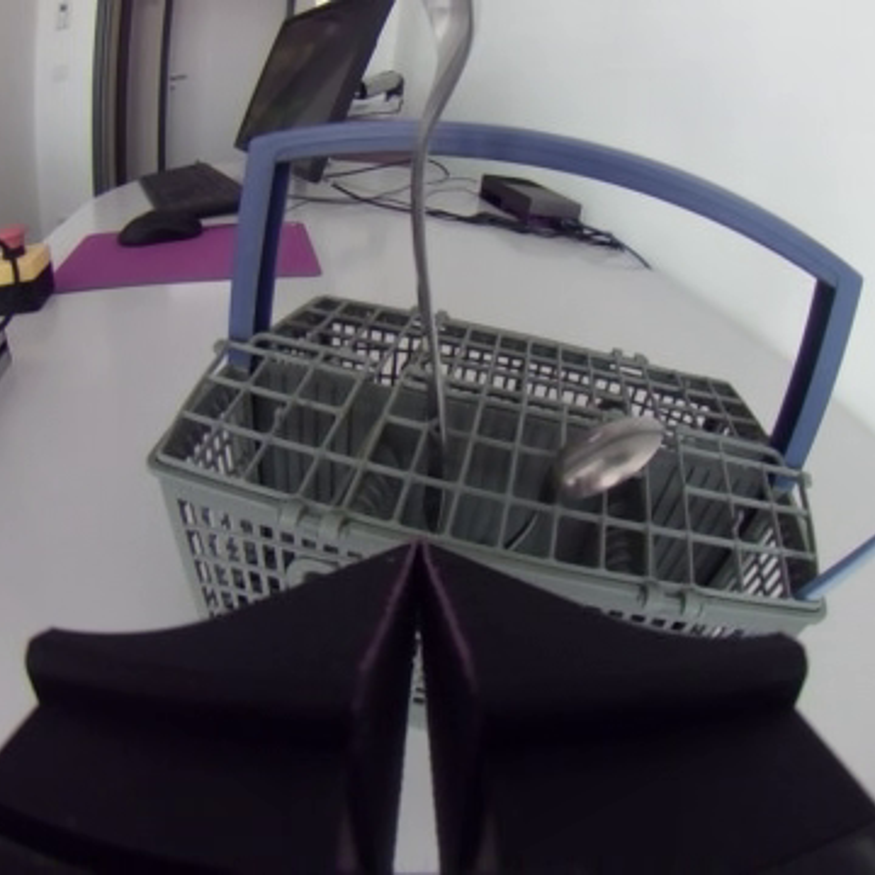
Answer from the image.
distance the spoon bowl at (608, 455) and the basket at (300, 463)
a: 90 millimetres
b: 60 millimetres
a
